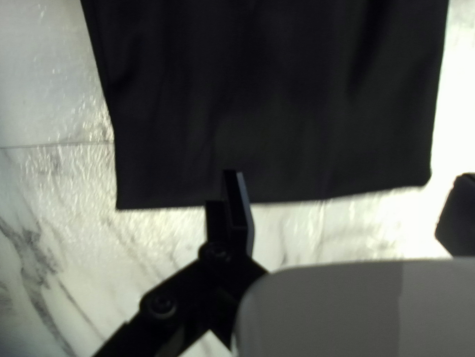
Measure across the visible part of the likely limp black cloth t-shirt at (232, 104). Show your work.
True size ~ 21.9 cm
Endpoints: (107, 104), (435, 104)
Size in the image = 435 - 107 = 328 px
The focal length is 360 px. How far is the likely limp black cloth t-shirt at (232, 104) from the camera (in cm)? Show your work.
Depth = focal length * true size / size in the image = 360 * 21.9 / 328 = 24.0 cm
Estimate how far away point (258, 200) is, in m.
0.280
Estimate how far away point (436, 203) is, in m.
0.263
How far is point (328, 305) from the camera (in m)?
0.074
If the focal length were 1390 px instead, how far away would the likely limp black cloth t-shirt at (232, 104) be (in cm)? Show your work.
Depth = focal length * true size / size in the image = 1390 * 21.9 / 328 = 92.8 cm
